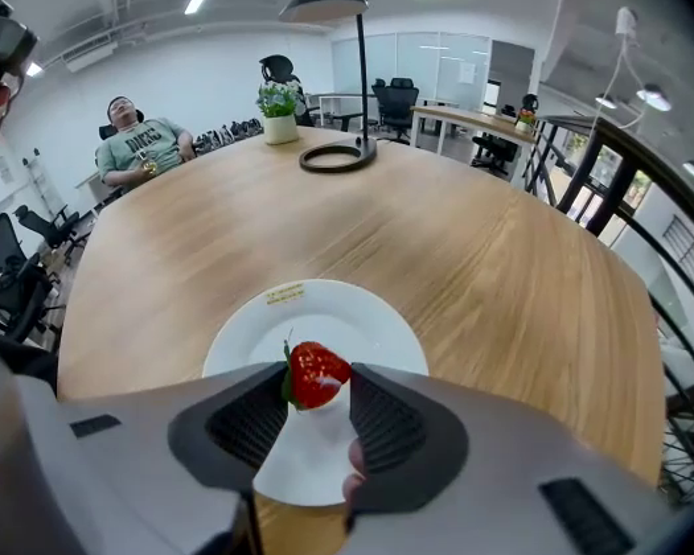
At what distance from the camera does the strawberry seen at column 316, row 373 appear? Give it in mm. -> Maybe 104 millimeters.
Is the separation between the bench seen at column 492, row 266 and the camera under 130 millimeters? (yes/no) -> No.
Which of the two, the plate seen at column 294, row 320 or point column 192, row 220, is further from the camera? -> The more distant is point column 192, row 220.
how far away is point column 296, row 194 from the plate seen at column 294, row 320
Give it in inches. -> It comes to 8.5 inches.
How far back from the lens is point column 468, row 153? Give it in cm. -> Close to 287.5 centimeters.
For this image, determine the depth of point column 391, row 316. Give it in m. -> Maybe 0.151 meters.
